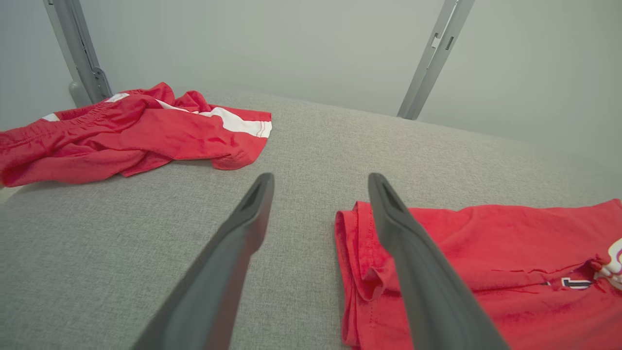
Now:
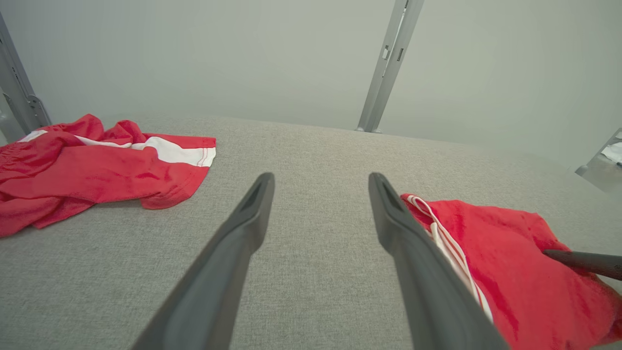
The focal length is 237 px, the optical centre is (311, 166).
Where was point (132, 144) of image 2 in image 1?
[199, 112]
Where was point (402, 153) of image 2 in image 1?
[447, 142]
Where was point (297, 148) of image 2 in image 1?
[345, 128]
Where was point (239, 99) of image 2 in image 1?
[283, 81]
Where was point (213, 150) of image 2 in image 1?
[269, 124]
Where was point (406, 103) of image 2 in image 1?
[449, 95]
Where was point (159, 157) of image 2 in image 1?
[224, 126]
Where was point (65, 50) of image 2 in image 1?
[127, 26]
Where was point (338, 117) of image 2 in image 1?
[378, 105]
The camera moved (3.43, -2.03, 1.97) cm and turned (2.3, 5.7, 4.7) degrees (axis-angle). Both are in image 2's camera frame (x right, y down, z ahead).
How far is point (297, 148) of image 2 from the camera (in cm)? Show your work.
Match in image 1: (345, 128)
Lens distortion: small
Without the rotation = (345, 128) rotated by (-2.3, -5.7, -4.7) degrees = (318, 136)
Parallax in x = 318 - 297 = 21 px
Pixels from centre = 318 - 311 = 7 px
Depth = (focal length × move right - pixels from centre × move ahead) / parallax = (237 × 3.43 - 7 × 1.97) / 21 = (812.91 - 13.79) / 21 = 799.12 / 21 = 38.1 cm
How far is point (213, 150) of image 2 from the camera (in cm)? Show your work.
Match in image 1: (269, 124)
Lens distortion: small
Without the rotation = (269, 124) rotated by (-2.3, -5.7, -4.7) degrees = (242, 137)
Parallax in x = 242 - 213 = 29 px
Pixels from centre = 242 - 311 = -69 px
Depth = (focal length × move right - pixels from centre × move ahead) / parallax = (237 × 3.43 - (-69) × 1.97) / 29 = (812.91 - (-135.93)) / 29 = 948.84 / 29 = 32.7 cm
